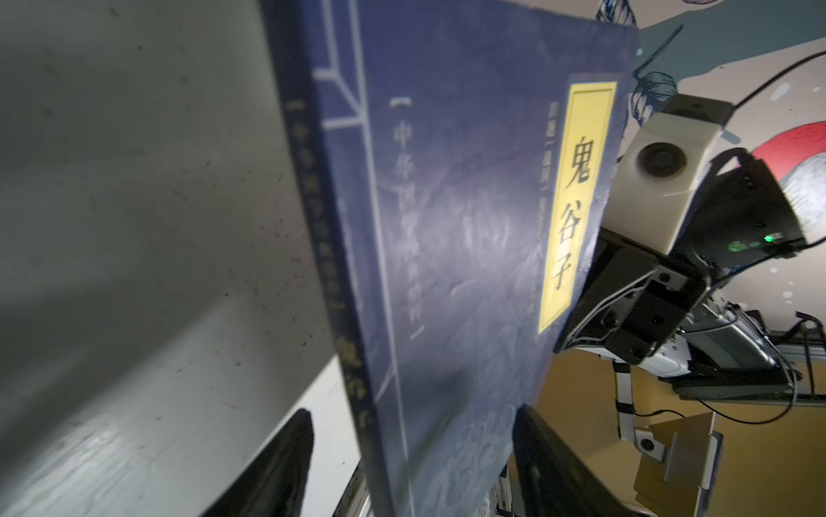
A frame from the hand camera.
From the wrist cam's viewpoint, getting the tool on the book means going up.
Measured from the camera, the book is 6 cm away.
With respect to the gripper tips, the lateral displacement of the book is 1 cm to the right.
